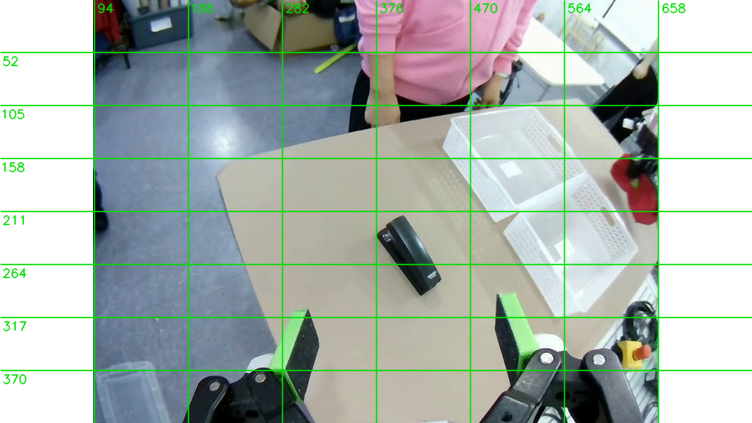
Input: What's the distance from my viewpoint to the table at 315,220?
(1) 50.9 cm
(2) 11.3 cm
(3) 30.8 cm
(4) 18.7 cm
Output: 1
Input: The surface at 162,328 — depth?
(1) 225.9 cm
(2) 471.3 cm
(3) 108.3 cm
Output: 3
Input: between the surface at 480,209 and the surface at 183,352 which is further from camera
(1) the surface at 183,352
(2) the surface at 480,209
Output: 1
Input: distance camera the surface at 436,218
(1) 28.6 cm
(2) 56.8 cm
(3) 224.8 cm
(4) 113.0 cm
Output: 2
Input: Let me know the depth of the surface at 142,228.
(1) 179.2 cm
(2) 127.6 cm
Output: 2
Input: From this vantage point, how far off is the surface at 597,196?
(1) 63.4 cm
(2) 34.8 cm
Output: 1
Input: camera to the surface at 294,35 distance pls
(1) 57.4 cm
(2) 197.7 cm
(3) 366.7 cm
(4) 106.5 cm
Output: 2
